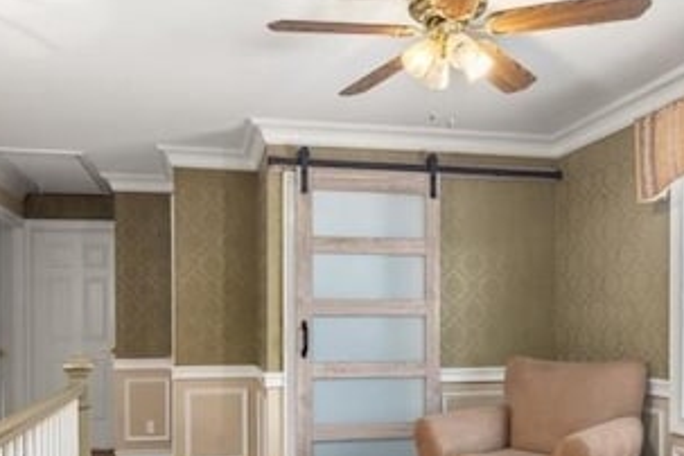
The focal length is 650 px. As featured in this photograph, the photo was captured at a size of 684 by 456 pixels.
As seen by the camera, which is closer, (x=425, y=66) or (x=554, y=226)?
(x=425, y=66)

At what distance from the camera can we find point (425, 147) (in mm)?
4178

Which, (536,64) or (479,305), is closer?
(536,64)

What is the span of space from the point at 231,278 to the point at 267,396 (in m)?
1.04

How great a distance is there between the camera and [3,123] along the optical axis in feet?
12.9

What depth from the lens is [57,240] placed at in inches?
231

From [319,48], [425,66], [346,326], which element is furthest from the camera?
[346,326]

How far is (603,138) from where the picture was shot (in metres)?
3.90

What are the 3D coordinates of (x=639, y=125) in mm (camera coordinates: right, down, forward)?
(1501, -497, 3426)

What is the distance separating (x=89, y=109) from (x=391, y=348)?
2.21 meters

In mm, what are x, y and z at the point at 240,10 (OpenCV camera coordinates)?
(-377, -785, 2548)

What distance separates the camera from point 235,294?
455 cm

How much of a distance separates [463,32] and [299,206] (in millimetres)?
1823

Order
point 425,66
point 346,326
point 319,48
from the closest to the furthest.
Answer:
point 425,66 → point 319,48 → point 346,326

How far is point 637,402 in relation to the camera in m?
3.21

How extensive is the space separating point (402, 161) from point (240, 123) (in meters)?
1.01

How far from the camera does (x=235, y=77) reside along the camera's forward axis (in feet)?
10.6

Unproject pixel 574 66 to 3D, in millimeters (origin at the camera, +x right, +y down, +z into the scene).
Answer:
(1067, -721, 3159)

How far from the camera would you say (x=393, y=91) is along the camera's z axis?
11.4ft

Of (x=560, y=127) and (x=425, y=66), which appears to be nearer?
(x=425, y=66)

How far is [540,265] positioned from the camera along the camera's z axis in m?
4.28

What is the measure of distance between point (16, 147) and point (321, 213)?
216 centimetres

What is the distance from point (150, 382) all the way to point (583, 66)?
12.8ft
